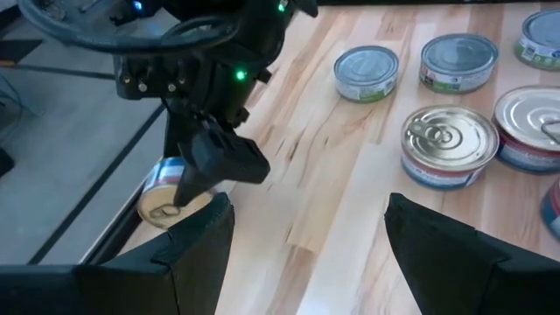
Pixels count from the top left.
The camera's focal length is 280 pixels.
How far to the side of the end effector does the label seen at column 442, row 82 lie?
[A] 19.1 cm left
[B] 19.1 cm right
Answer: [B] 19.1 cm right
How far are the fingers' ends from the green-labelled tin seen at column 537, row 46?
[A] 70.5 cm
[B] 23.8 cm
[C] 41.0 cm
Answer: [C] 41.0 cm
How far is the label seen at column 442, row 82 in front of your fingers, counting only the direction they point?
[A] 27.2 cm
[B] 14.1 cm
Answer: [A] 27.2 cm
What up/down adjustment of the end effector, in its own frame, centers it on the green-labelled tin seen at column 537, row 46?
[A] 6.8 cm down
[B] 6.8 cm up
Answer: [B] 6.8 cm up
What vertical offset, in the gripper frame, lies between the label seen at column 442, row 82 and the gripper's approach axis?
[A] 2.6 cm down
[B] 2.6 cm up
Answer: [B] 2.6 cm up
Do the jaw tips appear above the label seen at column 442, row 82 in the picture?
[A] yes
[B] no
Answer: [B] no
